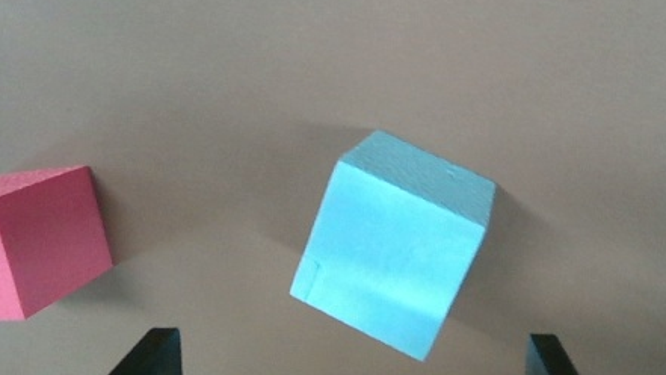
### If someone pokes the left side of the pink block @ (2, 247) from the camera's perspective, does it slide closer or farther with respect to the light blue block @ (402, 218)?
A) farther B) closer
B) closer

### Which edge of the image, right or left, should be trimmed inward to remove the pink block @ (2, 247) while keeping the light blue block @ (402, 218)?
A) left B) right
A) left

